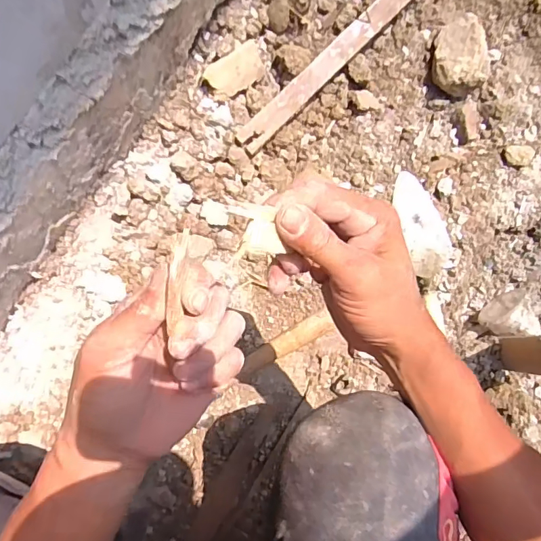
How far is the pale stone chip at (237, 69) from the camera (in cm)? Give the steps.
Opposite edges: (203, 83), (260, 46)
Real size ≈ 8.9 cm
Size in pixels = √((260 − 203)² + (83 − 46)²) = 68 px
Focal length ≈ 460 px
Depth = focal length × real size / size in pixels = 460 × 8.9 / 68 = 60.2 cm
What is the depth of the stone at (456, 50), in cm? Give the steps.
Opposite edges: (464, 14), (464, 98)
Real size ≈ 12.9 cm
Size in pixels = 98 − 14 = 84 px
Depth = focal length × real size / size in pixels = 460 × 12.9 / 84 = 70.6 cm
